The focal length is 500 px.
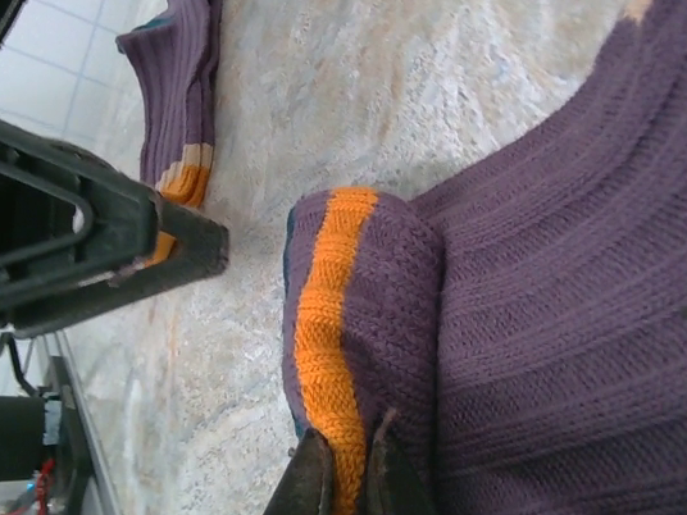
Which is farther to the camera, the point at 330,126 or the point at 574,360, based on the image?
the point at 330,126

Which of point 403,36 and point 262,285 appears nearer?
point 403,36

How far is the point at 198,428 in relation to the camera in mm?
202

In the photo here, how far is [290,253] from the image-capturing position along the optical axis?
0.109 metres

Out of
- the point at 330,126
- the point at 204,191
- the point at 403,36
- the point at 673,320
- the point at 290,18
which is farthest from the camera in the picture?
the point at 204,191

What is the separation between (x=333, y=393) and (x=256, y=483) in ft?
0.300

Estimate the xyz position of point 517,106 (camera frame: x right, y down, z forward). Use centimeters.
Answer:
(3.7, -3.2, 10.8)

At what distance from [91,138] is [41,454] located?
0.411 metres

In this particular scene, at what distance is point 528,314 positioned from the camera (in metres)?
0.088

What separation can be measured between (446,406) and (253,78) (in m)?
0.184

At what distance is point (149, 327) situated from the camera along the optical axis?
0.280 m

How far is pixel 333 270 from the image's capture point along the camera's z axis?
0.316 feet

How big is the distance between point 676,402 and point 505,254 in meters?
0.037

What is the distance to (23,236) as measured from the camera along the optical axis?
6.50 inches

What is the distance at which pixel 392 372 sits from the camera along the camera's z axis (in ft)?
0.303

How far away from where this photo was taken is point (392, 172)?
137 millimetres

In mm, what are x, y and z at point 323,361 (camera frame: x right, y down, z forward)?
(-4, 19, 89)

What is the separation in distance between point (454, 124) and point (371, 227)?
40mm

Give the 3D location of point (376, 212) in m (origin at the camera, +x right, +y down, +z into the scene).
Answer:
(0.007, -0.009, 0.102)

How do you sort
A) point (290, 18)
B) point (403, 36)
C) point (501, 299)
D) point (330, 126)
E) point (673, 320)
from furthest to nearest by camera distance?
1. point (290, 18)
2. point (330, 126)
3. point (403, 36)
4. point (501, 299)
5. point (673, 320)

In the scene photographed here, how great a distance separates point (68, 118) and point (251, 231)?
1.772 feet

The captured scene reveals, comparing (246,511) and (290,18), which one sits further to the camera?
(290,18)

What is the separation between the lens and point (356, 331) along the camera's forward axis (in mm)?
92
